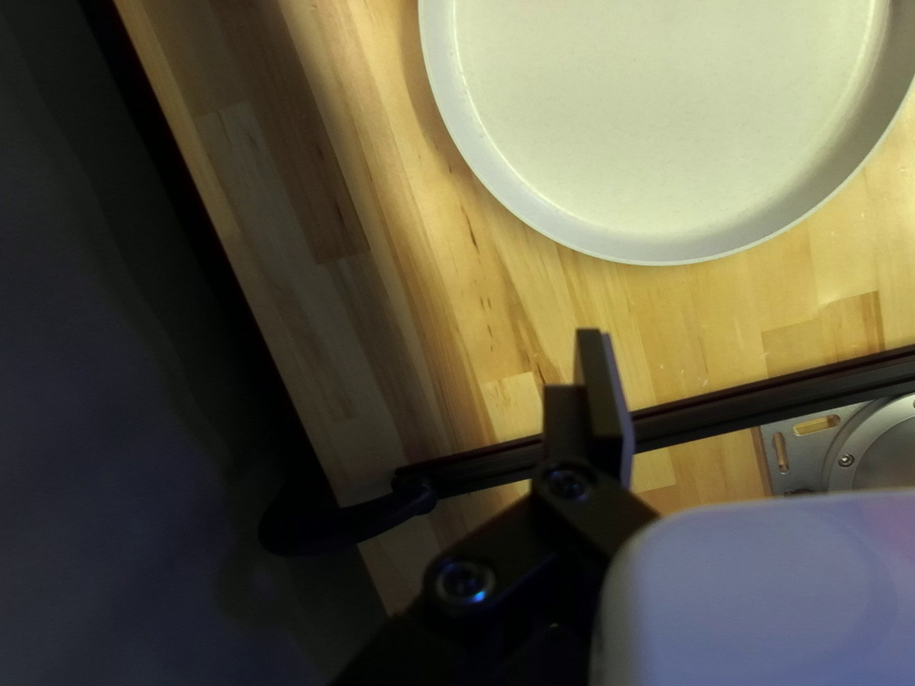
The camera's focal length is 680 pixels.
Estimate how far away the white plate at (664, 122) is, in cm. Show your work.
True size ≈ 22.5 cm
Edge pixels: (450, 132), (884, 132)
Apparent size = 884 − 450 = 434 px
Distance from the camera = focal length × true size ÷ apparent size = 680 × 22.5 ÷ 434 = 35.3 cm
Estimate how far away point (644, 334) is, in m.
0.409
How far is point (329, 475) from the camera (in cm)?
44.7
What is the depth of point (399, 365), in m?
0.421
